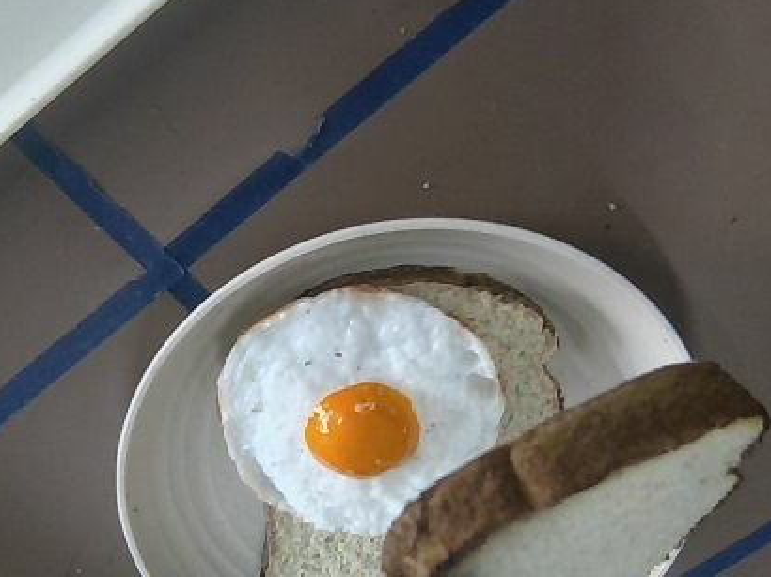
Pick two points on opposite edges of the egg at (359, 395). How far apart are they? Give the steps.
Physical size ≈ 8.8 cm
Edges: (249, 483), (455, 320)
Size in the image = √((455 − 249)² + (483 − 320)²) = 263 px
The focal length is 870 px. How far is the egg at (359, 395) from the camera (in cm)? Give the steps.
Distance = focal length × physical size / size in the image = 870 × 8.8 / 263 = 29.1 cm
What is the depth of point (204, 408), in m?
0.290
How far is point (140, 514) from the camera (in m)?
0.294
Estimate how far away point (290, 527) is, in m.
0.307
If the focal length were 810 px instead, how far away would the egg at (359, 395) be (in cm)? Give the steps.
Distance = focal length × physical size / size in the image = 810 × 8.8 / 263 = 27.1 cm
